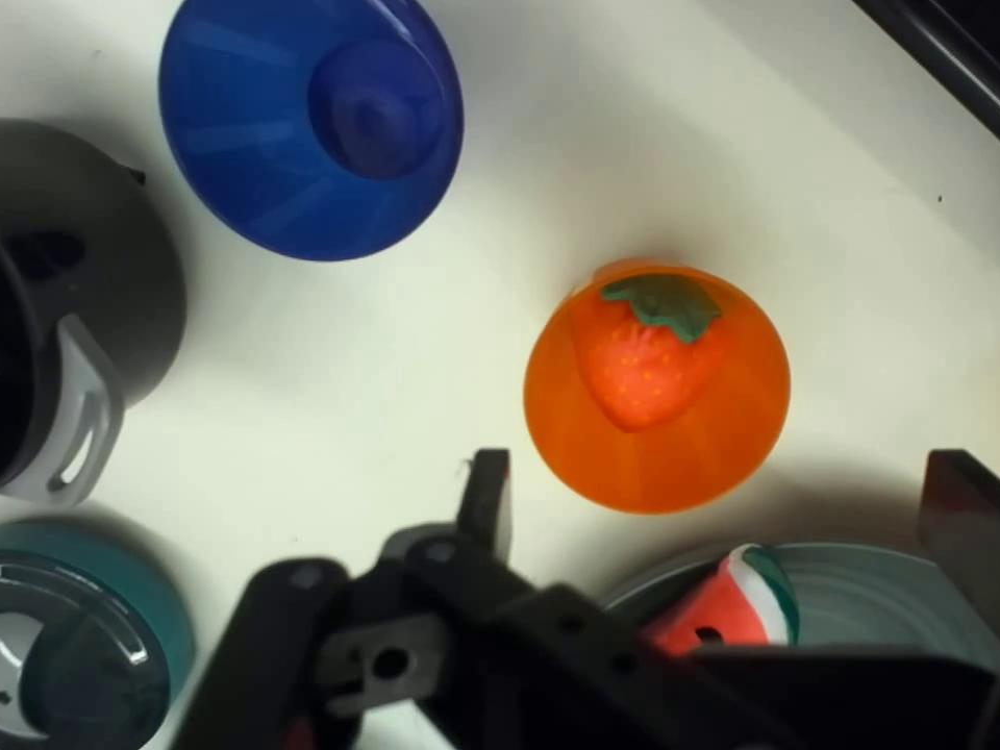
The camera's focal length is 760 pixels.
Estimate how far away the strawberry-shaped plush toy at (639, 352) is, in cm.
27.0
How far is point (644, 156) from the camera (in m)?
0.277
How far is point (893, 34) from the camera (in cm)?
24.2
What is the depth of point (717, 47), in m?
0.265
